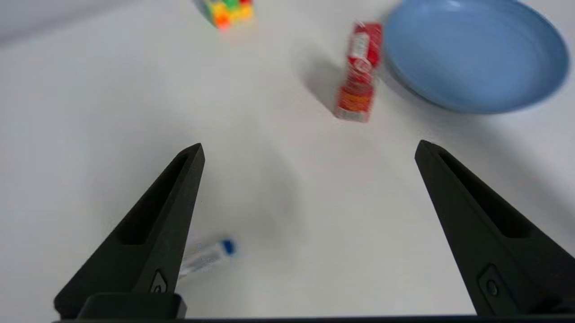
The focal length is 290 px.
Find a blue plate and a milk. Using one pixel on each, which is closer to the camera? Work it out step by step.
Blue plate: at (475, 54), depth ~ 35.3 cm
Milk: at (359, 73), depth ~ 25.4 cm
Depths: 25.4 < 35.3
Closer: milk
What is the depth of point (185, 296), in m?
0.243
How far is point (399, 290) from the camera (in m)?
0.239
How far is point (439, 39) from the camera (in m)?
0.367
